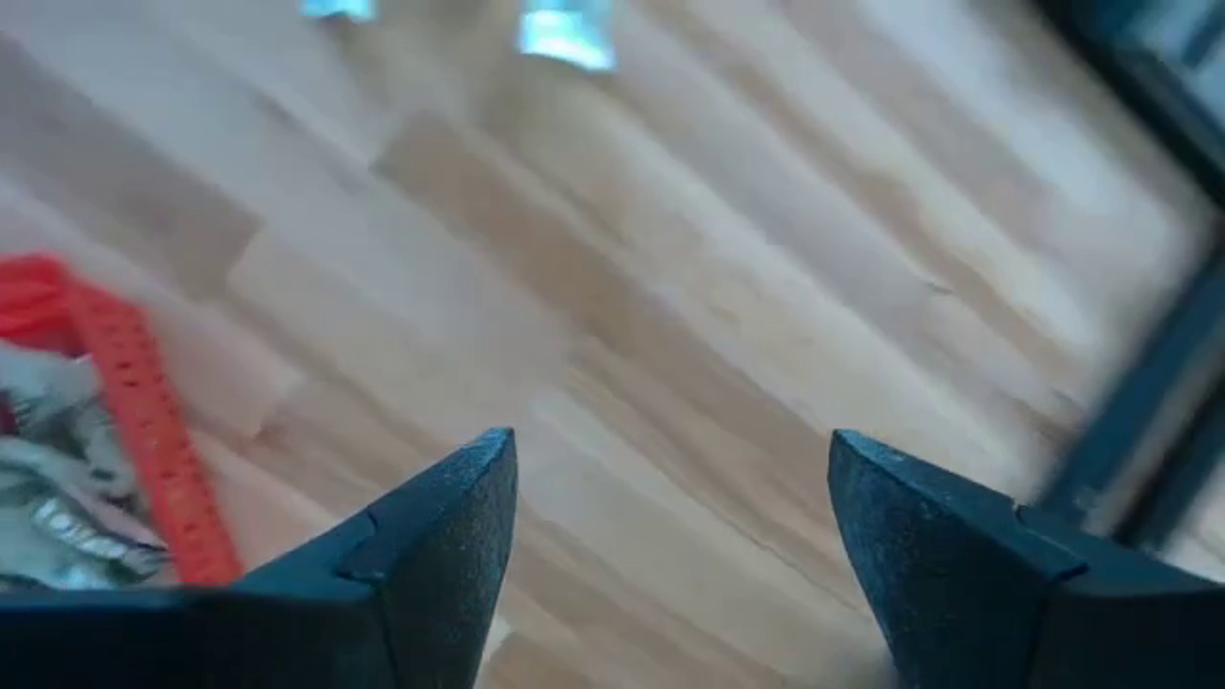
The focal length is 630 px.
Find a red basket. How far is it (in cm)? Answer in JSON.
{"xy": [90, 322], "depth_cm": 20.2}
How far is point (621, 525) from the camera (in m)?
0.30
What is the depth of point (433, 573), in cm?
7.0
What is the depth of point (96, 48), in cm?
24.3
